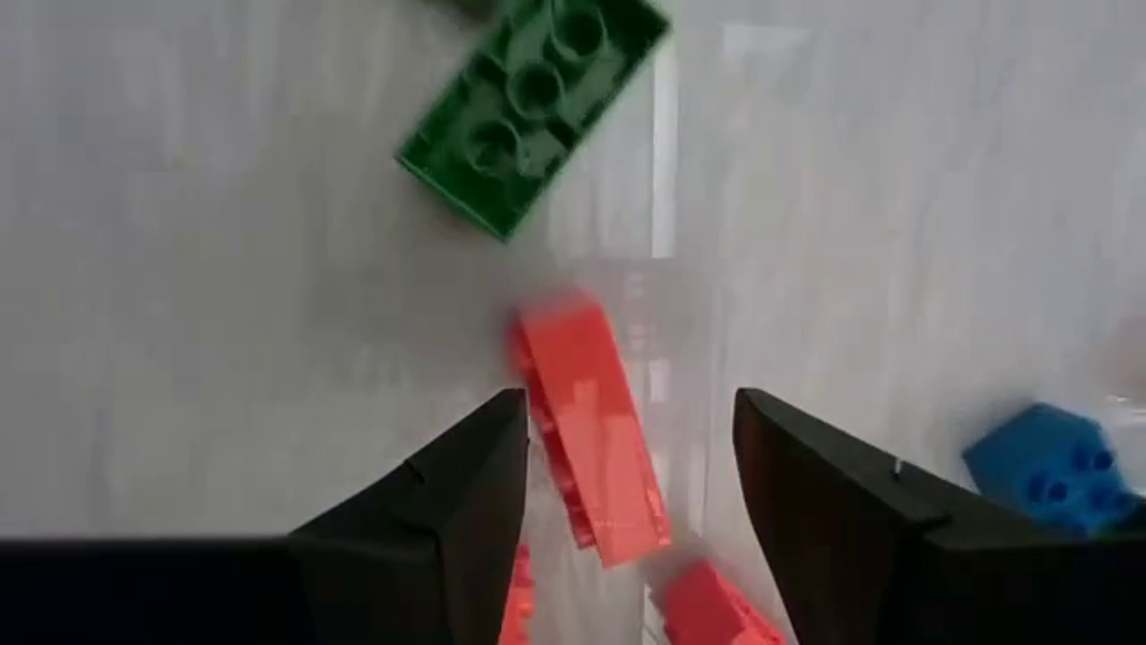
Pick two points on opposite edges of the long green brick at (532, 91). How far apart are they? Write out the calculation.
Physical size ≈ 3.2 cm
Endpoints: (477, 48), (585, 133)
Size in the image = √((585 − 477)² + (133 − 48)²) = 137 px
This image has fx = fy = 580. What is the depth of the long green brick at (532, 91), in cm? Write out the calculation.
Distance = focal length × physical size ÷ size in the image = 580 × 3.2 ÷ 137 = 13.5 cm
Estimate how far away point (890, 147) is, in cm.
17.5
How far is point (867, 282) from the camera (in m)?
0.181
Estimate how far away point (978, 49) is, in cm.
17.4
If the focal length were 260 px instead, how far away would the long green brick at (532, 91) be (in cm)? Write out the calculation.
Distance = focal length × physical size ÷ size in the image = 260 × 3.2 ÷ 137 = 6.1 cm
